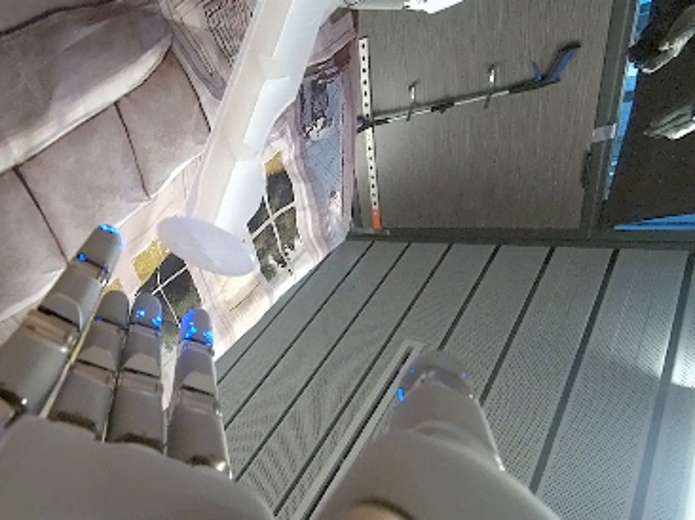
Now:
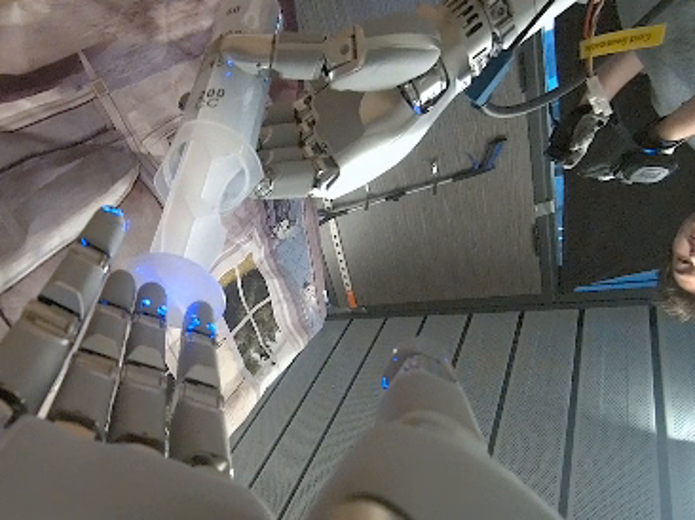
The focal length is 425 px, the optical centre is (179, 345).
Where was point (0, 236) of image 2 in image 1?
[24, 98]
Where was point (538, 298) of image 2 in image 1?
[573, 234]
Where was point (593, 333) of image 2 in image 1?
[623, 273]
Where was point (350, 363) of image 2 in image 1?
[365, 285]
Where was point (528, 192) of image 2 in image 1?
[590, 114]
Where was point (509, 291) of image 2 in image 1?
[545, 223]
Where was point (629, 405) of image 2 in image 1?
[641, 347]
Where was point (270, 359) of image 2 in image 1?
[287, 267]
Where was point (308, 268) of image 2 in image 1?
[337, 176]
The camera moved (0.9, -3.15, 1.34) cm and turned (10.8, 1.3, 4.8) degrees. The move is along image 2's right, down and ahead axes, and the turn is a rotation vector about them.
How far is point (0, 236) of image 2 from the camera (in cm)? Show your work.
In image 1: (24, 98)
Lens distortion: small, but non-square pixels can throw off triangulation
Estimated depth ~ 55.9 cm
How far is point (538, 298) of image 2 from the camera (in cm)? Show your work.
In image 1: (573, 234)
Lens distortion: small, but non-square pixels can throw off triangulation
Estimated depth ~ 189.6 cm
